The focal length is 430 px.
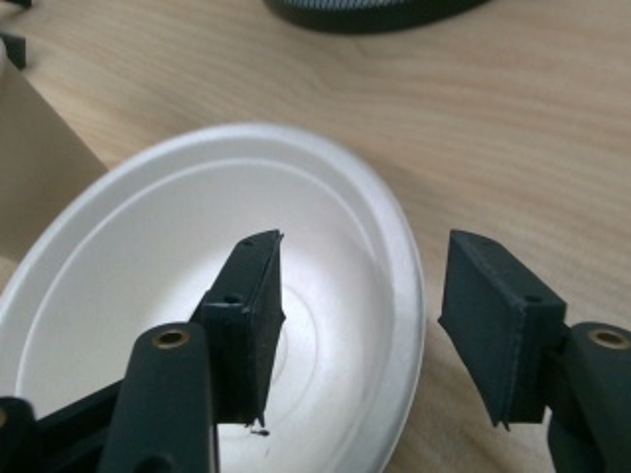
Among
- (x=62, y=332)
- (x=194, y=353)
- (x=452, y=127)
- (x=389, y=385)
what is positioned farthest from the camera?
(x=452, y=127)

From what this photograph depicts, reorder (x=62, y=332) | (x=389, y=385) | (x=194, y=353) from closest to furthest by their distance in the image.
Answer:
(x=194, y=353) < (x=389, y=385) < (x=62, y=332)

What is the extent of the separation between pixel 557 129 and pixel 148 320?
174 mm

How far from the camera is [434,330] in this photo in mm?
139

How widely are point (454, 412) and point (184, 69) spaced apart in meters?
0.235

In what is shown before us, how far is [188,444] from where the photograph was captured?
0.049 meters

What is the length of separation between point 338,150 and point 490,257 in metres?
0.059

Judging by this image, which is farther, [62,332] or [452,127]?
[452,127]

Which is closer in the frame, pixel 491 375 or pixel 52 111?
pixel 491 375

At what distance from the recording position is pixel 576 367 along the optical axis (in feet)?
0.203

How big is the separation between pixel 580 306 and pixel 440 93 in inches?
4.18

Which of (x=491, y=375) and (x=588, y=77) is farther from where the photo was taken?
(x=588, y=77)

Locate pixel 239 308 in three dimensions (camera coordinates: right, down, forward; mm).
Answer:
(-12, 12, 71)

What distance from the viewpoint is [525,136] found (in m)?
0.164

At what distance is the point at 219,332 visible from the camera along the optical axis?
0.238 ft

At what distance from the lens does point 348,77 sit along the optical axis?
0.689ft

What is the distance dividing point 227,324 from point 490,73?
16.7 cm

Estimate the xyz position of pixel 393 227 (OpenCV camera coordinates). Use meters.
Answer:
(0.020, -0.002, 0.109)

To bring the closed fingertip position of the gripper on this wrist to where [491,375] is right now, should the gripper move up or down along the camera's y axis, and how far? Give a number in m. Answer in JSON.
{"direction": "down", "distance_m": 0.019}

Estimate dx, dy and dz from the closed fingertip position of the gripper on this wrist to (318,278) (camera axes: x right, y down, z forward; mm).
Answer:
(-11, 9, 46)

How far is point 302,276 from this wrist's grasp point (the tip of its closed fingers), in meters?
0.052

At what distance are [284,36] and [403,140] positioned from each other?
10.9cm

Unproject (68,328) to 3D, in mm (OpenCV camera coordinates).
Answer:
(-85, 32, 150)

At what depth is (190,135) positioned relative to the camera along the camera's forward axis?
15.2 cm

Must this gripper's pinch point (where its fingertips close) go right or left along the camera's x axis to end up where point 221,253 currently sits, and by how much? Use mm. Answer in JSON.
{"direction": "left", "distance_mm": 49}

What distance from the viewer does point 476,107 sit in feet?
0.583

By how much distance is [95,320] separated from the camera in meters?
0.156
